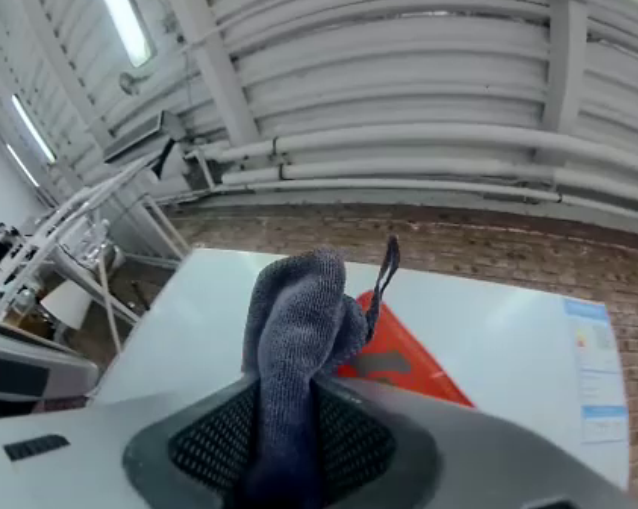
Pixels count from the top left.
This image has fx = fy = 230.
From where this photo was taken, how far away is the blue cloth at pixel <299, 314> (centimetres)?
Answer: Close to 10.1 centimeters.
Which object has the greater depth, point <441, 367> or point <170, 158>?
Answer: The more distant is point <170, 158>.
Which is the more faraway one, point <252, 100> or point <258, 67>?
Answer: Point <252, 100> is the more distant one.
